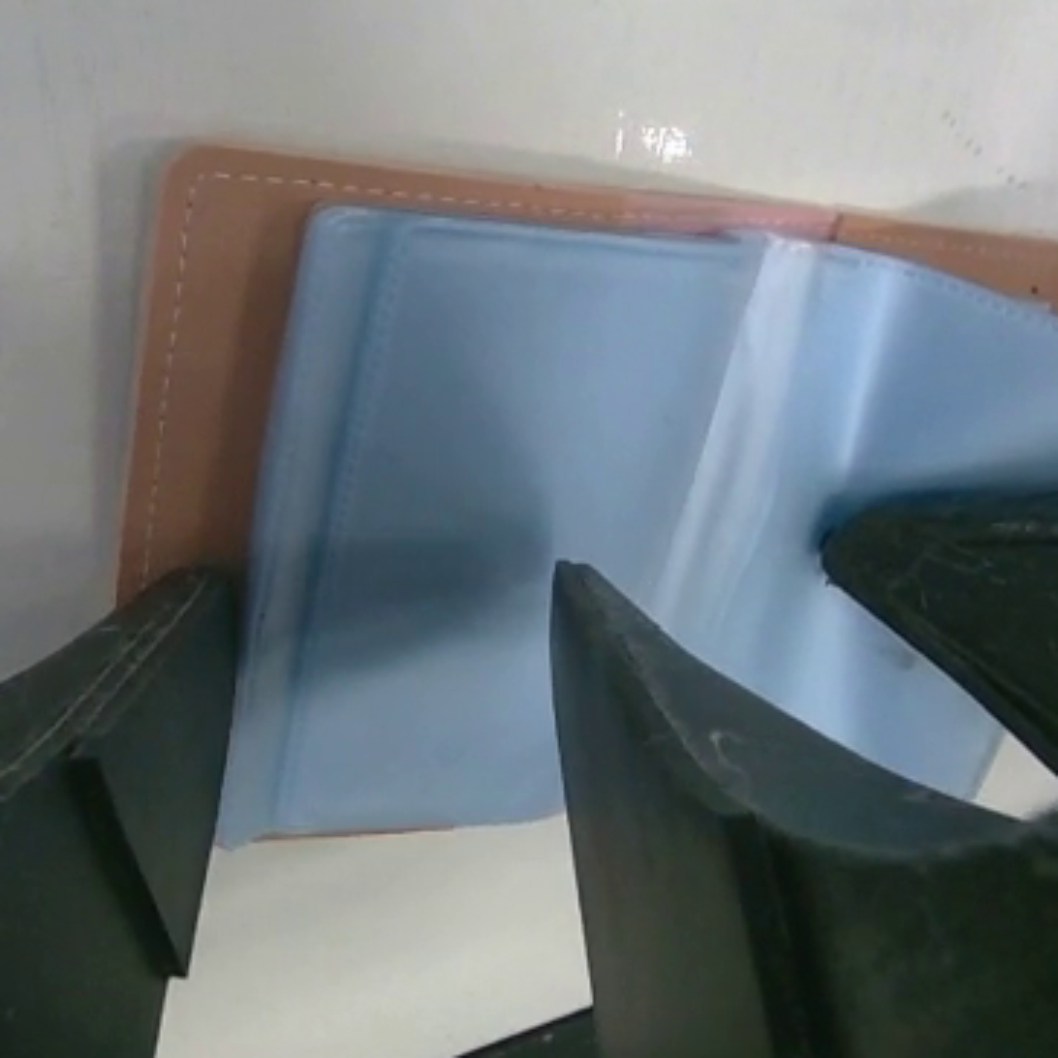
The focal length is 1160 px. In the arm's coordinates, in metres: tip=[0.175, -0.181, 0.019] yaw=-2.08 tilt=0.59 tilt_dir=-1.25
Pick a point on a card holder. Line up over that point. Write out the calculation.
Card holder: pixel (510, 396)
Going straight down, the gripper lands at: (349, 536)
Offset right in the image ~ 0.023 m
Offset up in the image ~ 0.016 m
Image right, in the arm's axes = (cos(yaw), sin(yaw)) = (cos(-2.08), sin(-2.08)) = (-0.487, -0.873)
Image up, in the arm's axes = (-sin(yaw), cos(yaw)) = (0.873, -0.487)
Move = offset right * image right + offset up * image up = 0.023 * (-0.487, -0.873) + 0.016 * (0.873, -0.487) = (0.003, -0.028) m
Goal = tip + move = (0.175, -0.181) + (0.003, -0.028) = (0.178, -0.209) m
Length of the move = sqrt(0.003**2 + (-0.028)**2) = 0.028 m
Lined up before the move (within 0.02 m)? 0.028 >= 0.02, so no
